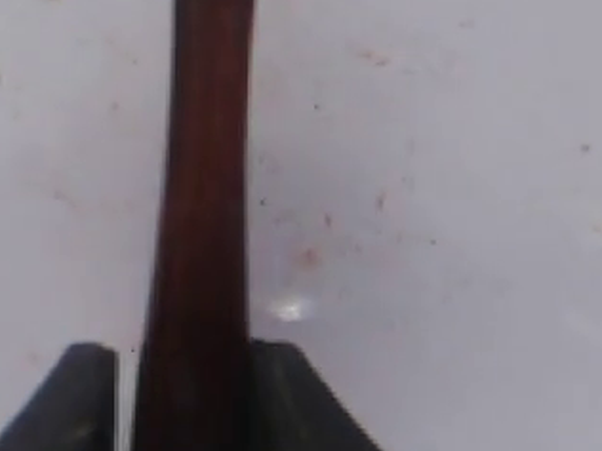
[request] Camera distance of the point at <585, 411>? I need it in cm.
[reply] roughly 17.6 cm
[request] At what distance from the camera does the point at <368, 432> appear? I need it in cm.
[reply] roughly 9.8 cm
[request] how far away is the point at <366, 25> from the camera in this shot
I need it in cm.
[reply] roughly 16.3 cm
